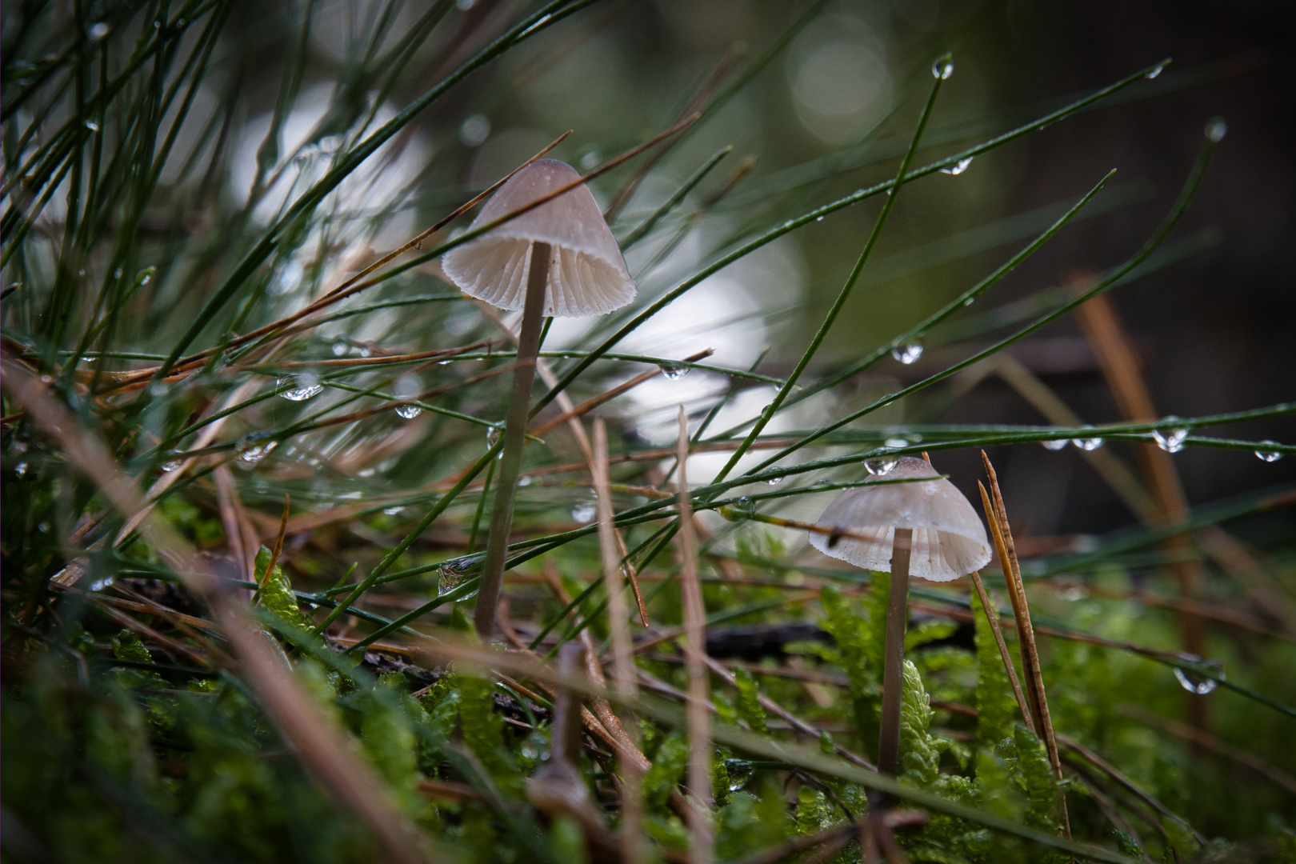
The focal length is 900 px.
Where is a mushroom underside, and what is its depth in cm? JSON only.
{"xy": [512, 267], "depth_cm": 11.1}
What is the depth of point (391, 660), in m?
0.09
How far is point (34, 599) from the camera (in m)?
0.08
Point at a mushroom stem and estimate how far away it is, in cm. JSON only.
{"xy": [512, 439], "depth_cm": 8.2}
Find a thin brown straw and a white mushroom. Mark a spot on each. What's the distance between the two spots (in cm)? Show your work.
Thin brown straw: pixel (1024, 623), depth ≈ 9.3 cm
White mushroom: pixel (538, 288), depth ≈ 8.5 cm
Gap across the image ≈ 5.9 cm
Depth gap = 9.3 − 8.5 = 0.8 cm
Distance = √(gap across the image² + depth gap²) = √(5.9² + 0.8²) = 6.0 cm
